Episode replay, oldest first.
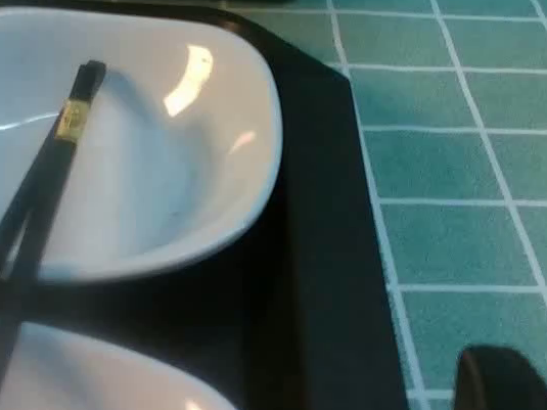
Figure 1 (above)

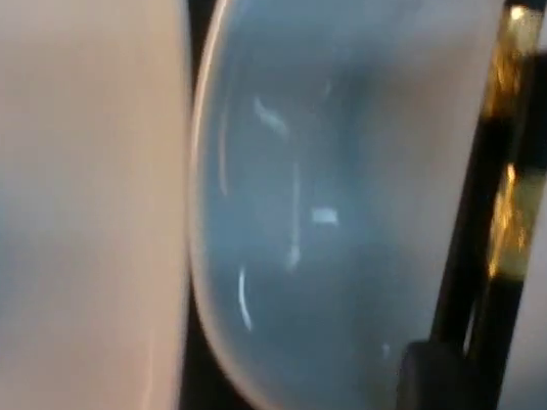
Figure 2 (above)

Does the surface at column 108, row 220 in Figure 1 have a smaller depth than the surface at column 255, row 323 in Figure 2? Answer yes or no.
No.

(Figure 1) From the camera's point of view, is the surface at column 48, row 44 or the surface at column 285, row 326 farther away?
The surface at column 48, row 44.

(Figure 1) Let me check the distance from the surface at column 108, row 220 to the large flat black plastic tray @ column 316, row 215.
67 millimetres.

